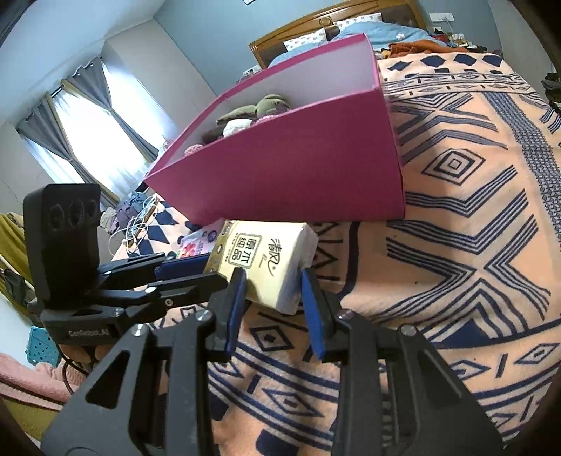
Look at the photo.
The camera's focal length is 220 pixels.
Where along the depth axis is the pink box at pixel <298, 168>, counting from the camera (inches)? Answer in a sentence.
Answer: The range from the camera to the pink box at pixel <298, 168> is 5.6 inches.
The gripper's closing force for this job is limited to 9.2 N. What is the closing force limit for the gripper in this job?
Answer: The closing force limit is 9.2 N.
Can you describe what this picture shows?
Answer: A black gripper is at a pale yellow printed container on a cloth with dark geometric patterns, with a large open box behind it and a bed and curtained windows in the background of a tilted room.
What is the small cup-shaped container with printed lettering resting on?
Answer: It is resting on a patterned cloth.
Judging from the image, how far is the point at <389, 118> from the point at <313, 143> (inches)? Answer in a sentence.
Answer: The straight-line distance between the point at <389, 118> and the point at <313, 143> is 1.9 inches.
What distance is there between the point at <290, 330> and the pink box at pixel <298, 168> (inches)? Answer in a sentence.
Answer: The distance separating the point at <290, 330> and the pink box at pixel <298, 168> is roughly 4.6 inches.
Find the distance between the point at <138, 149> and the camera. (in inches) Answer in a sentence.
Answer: The scene depth at the point at <138, 149> is 84.0 inches.
